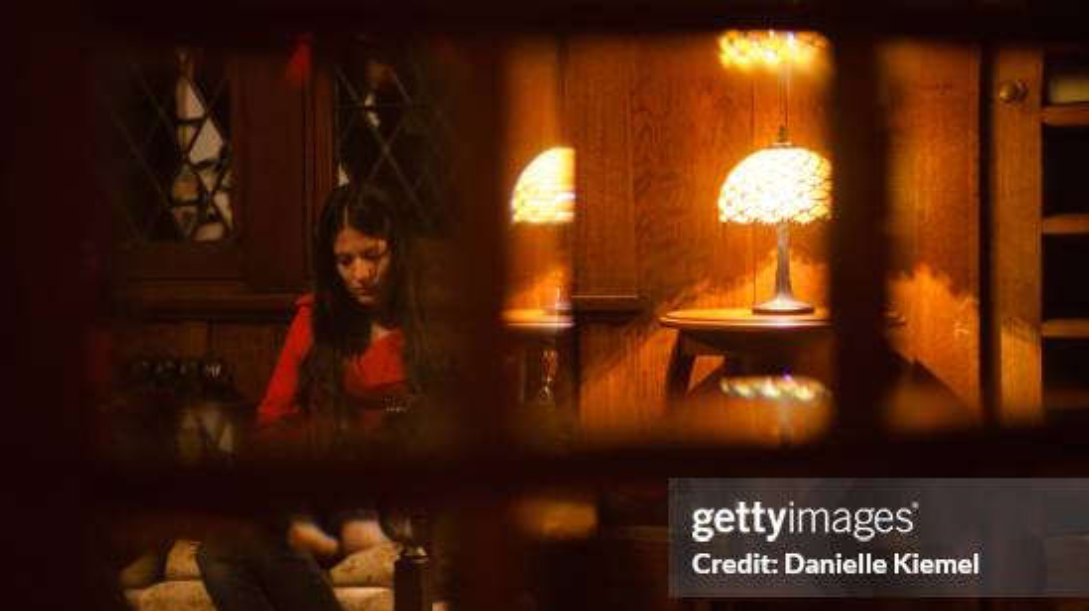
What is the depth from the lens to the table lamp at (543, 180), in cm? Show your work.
Edges: (551, 147), (551, 225)
Physical size across the view ≈ 19.9 cm
Size in the image = 225 - 147 = 78 px
Focal length ≈ 1600 px
Depth = focal length · physical size / size in the image = 1600 · 19.9 / 78 = 408.2 cm
